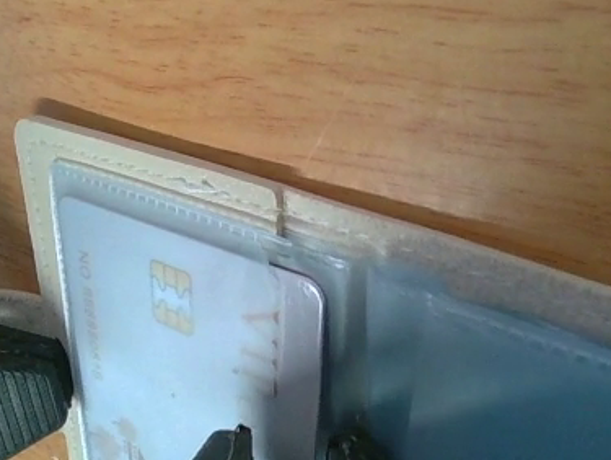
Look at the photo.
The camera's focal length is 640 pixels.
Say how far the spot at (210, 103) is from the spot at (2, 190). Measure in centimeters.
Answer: 6.5 centimeters
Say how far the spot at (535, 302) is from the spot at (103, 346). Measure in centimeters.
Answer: 7.9 centimeters
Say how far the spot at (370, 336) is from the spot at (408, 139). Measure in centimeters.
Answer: 2.6 centimeters
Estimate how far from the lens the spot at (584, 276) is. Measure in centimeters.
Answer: 6.8 centimeters
